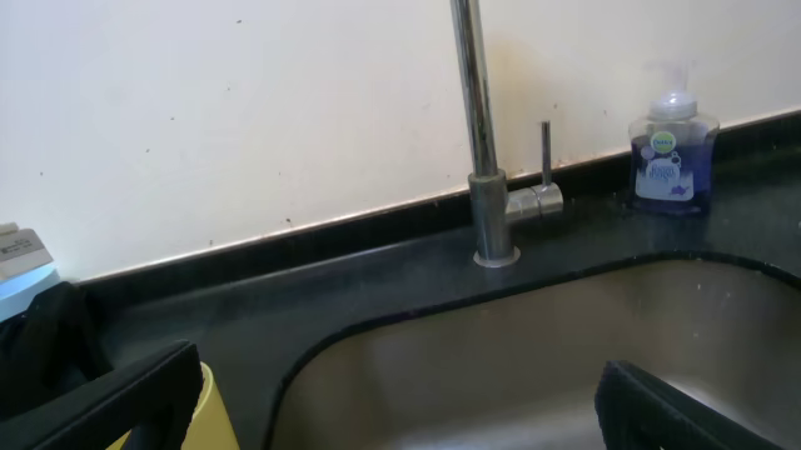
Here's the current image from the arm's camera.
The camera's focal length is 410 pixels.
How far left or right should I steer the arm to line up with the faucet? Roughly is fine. right by 9 cm
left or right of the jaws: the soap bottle right
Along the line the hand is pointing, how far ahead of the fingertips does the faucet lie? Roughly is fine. 27 cm
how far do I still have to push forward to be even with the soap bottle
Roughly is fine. 31 cm
